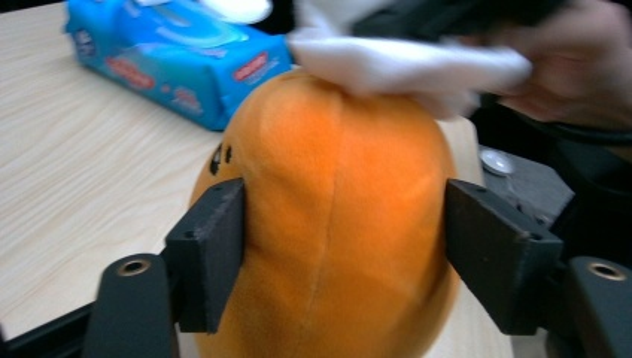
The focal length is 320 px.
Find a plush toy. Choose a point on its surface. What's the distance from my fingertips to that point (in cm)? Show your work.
Where the fingertips would meet: pixel (343, 200), depth ≈ 11.4 cm
Plush toy: pixel (334, 148), depth ≈ 8.1 cm
Forward = object depth - fingertip depth = 8.1 - 11.4 = -3.3 cm
Right of the fingertips ≈ -0.5 cm
Down from the fingertips ≈ -1.5 cm
Straight-line distance = √(forward² + right² + down²) = √((-3.3)² + (-0.5)² + (-1.5)²) = 3.7 cm
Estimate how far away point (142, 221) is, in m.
0.210
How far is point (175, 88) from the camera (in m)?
0.280
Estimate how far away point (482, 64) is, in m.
0.101
